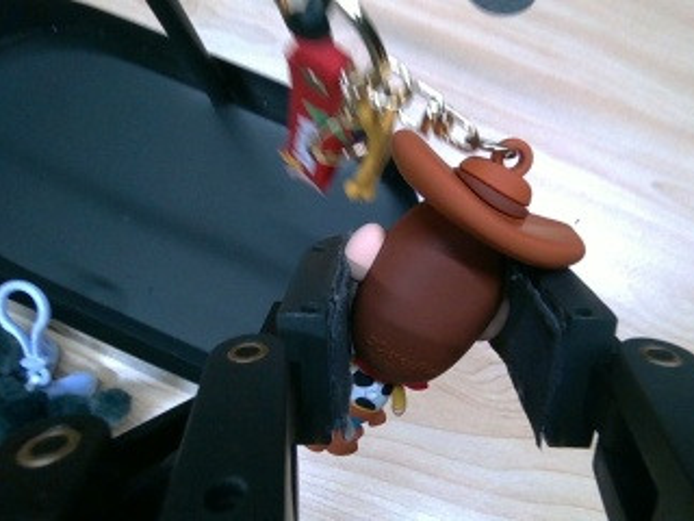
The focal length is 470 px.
### Which sits closer to the camera, the brown cowboy figure keychain at (439, 283) or the surface at (224, 367), in this frame?
surface at (224, 367)

### More than 10 centimetres between the camera and the surface at (528, 491)? (yes/no)
Yes

### Tell me the distance from the viewpoint to the surface at (120, 66). Give it in cm. Round it. Digits only.
29

### How far away does the surface at (274, 209) sit from the point where this was shot? Give it in cm. Round it. Digits only.
27

### Find the distance between the surface at (408, 446) and the camera. Give it in cm. Round it. Digits only.
25

